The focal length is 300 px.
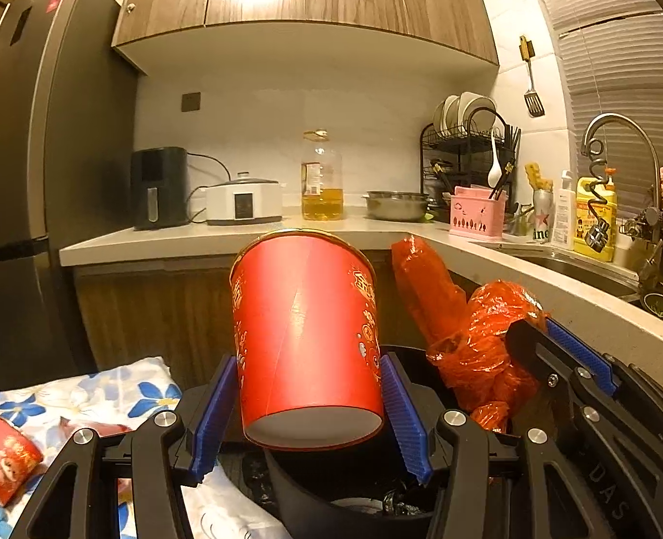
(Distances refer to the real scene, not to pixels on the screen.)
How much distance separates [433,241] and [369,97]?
943 mm

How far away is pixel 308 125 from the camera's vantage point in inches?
46.96

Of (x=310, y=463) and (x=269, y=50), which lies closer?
(x=310, y=463)

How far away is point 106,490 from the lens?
0.045 meters

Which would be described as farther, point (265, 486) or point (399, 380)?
point (265, 486)

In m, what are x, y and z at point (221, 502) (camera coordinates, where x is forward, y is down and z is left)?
(0.195, 0.209, 0.096)

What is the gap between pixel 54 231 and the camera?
56.3 centimetres

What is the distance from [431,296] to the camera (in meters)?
0.138

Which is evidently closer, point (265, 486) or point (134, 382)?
point (134, 382)

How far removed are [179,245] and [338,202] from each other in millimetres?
602

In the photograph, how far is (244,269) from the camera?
0.128m

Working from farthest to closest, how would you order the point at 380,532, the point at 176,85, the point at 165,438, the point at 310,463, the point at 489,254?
the point at 176,85, the point at 489,254, the point at 310,463, the point at 380,532, the point at 165,438

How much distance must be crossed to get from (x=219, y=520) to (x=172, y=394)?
0.207m

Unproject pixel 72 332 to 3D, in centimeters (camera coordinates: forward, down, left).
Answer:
(62.2, 17.4, 76.3)

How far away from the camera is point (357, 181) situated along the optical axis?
4.231 feet

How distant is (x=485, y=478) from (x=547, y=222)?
1027 mm

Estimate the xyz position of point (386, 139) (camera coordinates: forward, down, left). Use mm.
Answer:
(1272, -597, -261)

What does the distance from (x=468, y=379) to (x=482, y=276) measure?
0.378 meters

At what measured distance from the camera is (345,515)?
0.130 m

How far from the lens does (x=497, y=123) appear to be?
3.144 ft

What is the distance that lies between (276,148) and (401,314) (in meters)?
0.850

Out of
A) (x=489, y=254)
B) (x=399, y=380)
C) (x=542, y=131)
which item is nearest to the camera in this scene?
(x=399, y=380)

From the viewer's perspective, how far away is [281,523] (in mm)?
207
